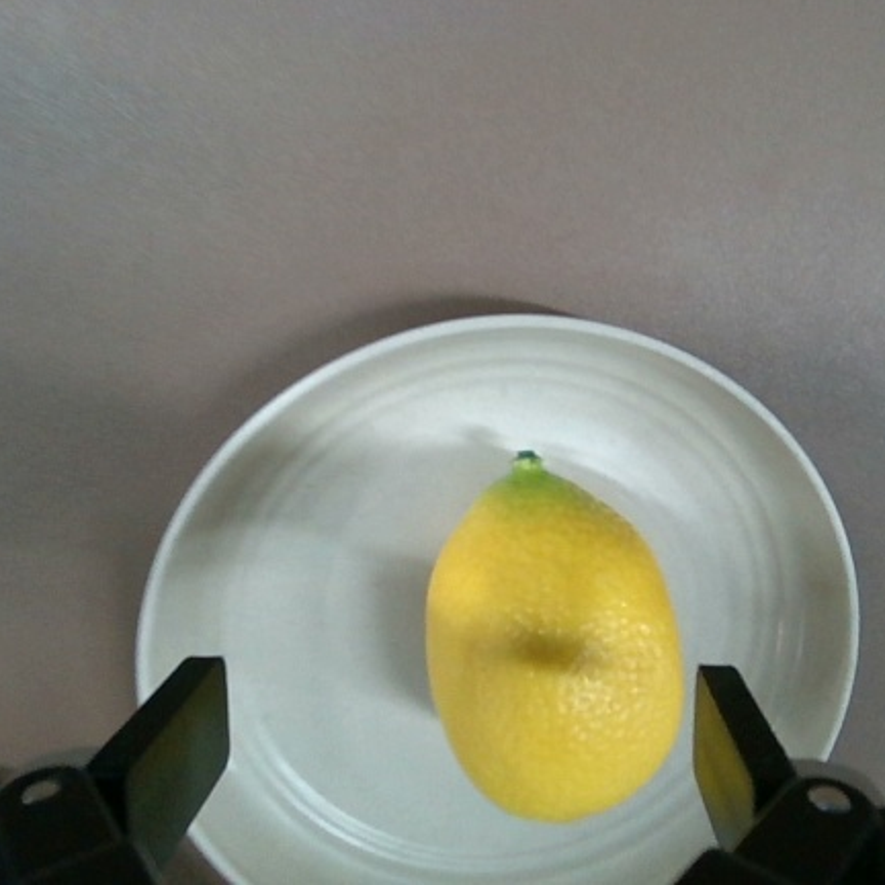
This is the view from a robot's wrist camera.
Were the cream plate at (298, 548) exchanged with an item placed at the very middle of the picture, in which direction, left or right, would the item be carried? Left
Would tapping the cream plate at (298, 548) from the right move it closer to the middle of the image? No
